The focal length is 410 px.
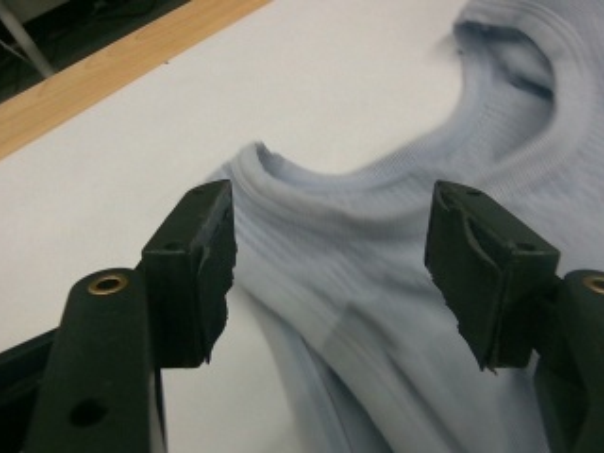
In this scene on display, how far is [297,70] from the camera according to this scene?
25.5 cm

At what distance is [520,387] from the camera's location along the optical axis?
4.80 inches

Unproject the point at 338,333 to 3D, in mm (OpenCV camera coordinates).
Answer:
(13, 39, 149)

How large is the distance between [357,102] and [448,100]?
1.93 inches

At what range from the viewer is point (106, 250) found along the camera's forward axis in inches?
7.79

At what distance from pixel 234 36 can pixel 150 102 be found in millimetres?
79

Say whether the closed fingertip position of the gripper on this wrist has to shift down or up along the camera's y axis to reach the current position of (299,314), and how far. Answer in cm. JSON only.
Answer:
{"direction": "down", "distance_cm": 3.1}

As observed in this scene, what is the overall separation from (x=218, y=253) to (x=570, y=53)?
0.209 m

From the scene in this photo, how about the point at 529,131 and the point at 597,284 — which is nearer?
the point at 597,284

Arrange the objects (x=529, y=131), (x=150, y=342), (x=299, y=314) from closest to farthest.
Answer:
(x=150, y=342) → (x=299, y=314) → (x=529, y=131)

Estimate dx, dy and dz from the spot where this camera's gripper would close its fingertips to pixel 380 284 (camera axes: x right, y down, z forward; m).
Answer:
(0.019, 0.020, 0.043)

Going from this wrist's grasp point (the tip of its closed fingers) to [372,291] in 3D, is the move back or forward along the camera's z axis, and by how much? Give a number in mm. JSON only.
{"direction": "forward", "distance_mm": 41}

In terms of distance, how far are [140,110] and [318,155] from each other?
4.83 inches

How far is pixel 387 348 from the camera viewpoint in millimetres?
144

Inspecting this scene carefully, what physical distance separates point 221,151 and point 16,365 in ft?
0.560

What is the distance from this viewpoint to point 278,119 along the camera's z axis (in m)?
0.233

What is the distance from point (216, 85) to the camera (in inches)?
10.19

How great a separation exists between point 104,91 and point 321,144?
7.56 inches

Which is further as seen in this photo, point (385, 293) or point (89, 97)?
point (89, 97)

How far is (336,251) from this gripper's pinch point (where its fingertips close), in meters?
0.058

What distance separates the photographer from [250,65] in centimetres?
26.6

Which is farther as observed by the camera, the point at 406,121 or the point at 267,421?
the point at 406,121

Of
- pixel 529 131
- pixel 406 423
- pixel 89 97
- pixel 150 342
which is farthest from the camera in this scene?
pixel 89 97

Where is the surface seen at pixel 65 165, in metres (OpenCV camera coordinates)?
(-0.138, -0.036, 0.237)

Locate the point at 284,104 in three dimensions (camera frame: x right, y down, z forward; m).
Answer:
(-0.010, -0.071, 0.239)

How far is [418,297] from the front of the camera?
0.148 m

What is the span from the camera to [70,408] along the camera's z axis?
0.050m
